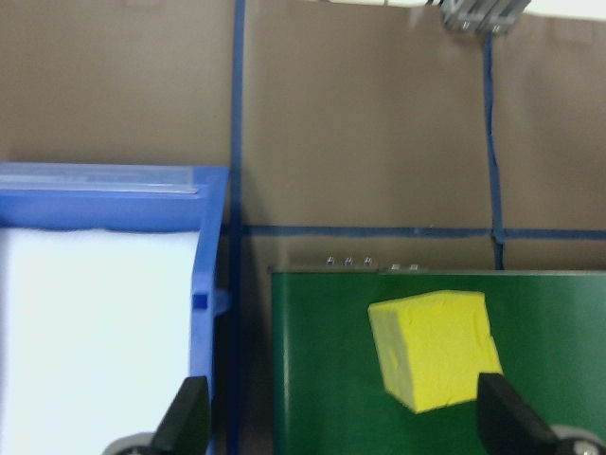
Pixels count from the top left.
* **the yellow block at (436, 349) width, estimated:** 8 centimeters.
